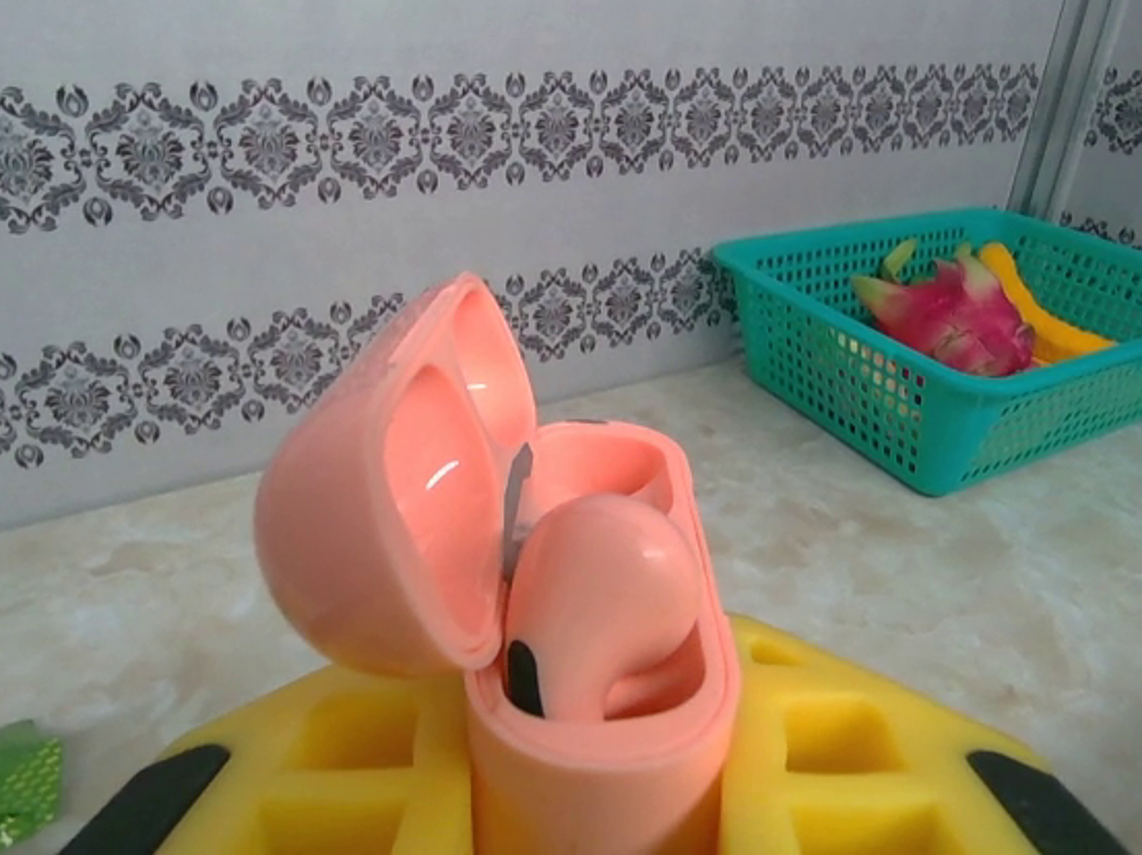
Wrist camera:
| the pink earbud real width | 0.6 in. |
| true distance the pink earbud at pixel (x=606, y=585) to the salmon-pink charging case at pixel (x=399, y=498) | 0.7 in. |
